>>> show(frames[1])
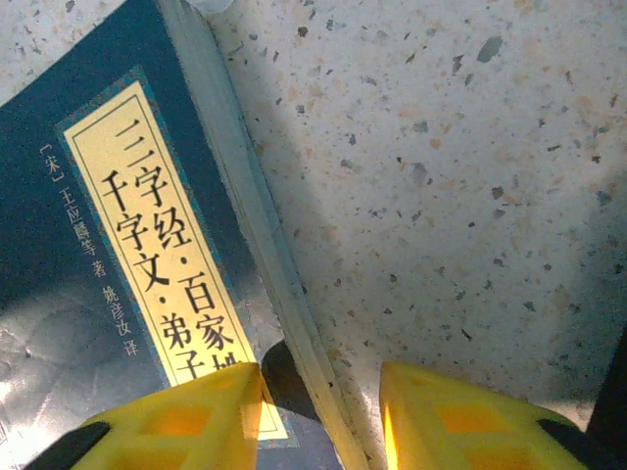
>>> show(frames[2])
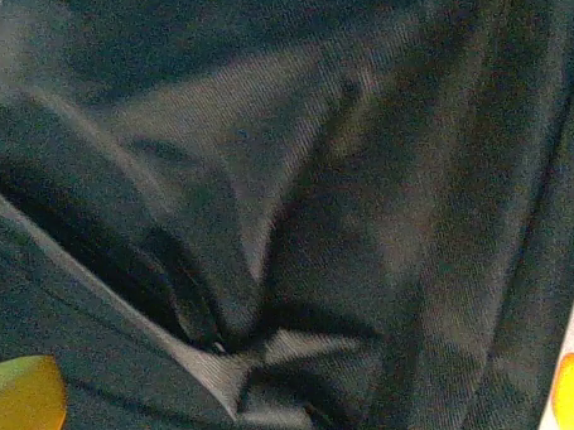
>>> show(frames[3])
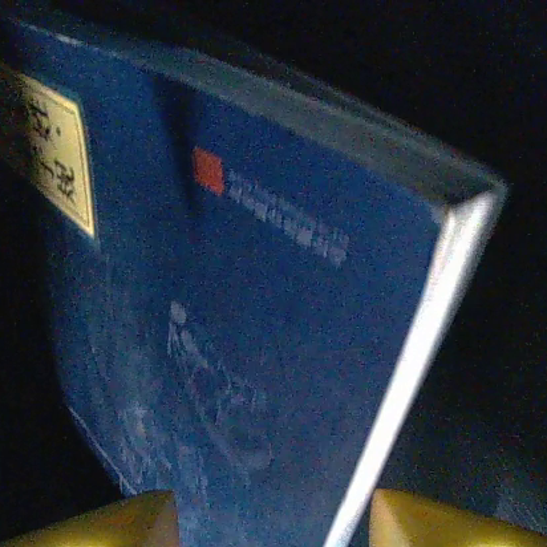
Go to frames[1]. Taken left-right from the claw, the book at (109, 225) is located 2.1 inches to the left.
